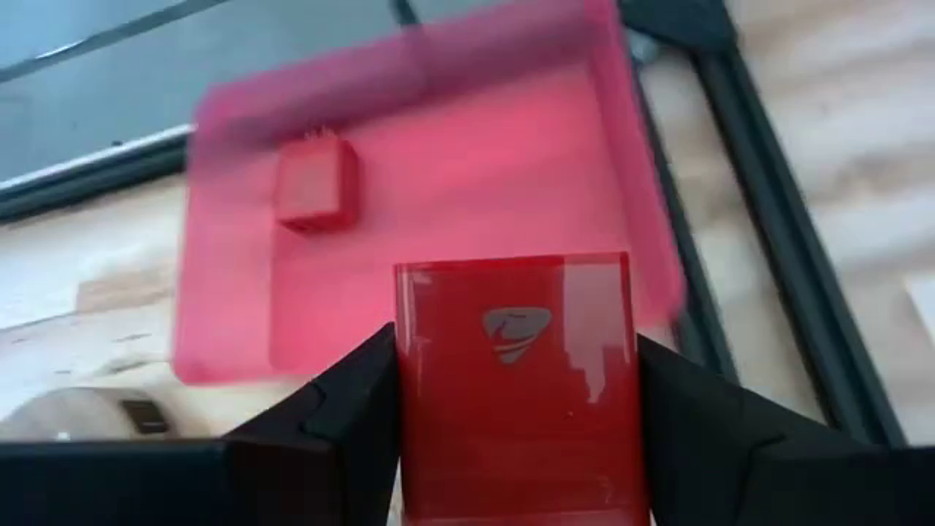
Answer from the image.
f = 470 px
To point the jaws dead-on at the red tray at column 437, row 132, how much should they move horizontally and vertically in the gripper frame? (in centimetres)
left 3.2 centimetres, up 2.7 centimetres

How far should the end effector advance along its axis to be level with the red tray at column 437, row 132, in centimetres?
24.2 centimetres

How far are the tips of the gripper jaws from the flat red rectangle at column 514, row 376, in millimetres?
24 millimetres

